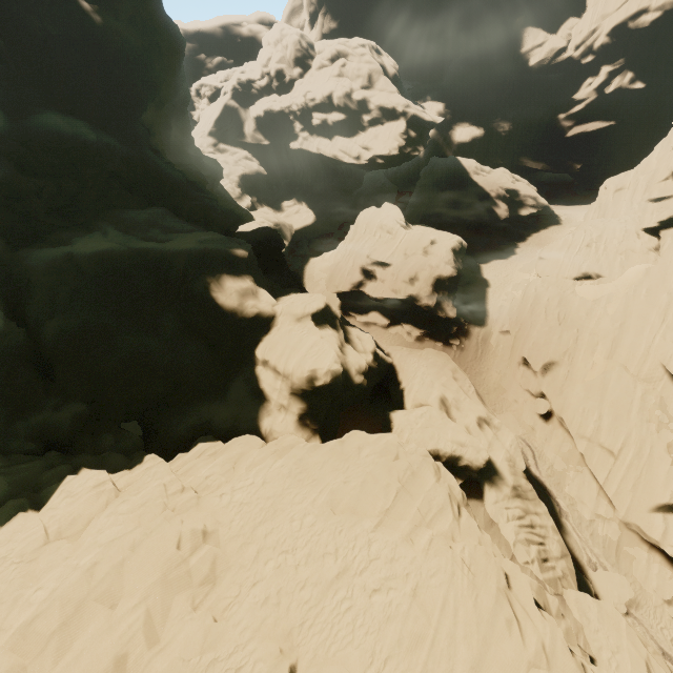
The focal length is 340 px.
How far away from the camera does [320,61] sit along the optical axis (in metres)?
53.8

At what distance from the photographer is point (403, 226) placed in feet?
142

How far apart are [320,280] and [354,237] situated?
312 inches

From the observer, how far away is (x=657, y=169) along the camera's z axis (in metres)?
40.0

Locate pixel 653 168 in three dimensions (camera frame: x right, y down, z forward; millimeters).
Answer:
(40161, -21246, 42625)

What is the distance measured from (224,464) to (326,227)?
47085 millimetres

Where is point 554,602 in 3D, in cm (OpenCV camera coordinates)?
(1011, 1230, 1559)

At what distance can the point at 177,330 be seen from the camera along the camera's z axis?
22.9 m

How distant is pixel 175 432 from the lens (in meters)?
21.3

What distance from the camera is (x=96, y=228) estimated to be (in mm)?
25203

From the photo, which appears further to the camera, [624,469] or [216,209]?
[216,209]

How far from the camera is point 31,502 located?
1366 cm

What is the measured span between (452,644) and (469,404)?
16681 mm

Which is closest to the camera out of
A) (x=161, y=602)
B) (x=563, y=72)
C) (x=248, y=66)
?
(x=161, y=602)

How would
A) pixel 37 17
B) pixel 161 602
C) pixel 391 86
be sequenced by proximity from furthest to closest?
pixel 391 86 > pixel 37 17 > pixel 161 602

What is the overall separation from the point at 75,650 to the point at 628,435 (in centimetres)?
3183

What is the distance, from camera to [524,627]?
12305 mm

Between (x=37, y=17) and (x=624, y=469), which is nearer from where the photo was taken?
(x=624, y=469)

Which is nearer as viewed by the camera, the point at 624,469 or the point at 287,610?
the point at 287,610

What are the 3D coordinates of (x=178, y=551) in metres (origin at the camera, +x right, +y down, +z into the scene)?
(-5.96, 8.10, 12.68)

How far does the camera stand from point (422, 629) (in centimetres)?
1138

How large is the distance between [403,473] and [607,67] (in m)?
83.6

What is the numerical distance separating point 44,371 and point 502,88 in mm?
91844
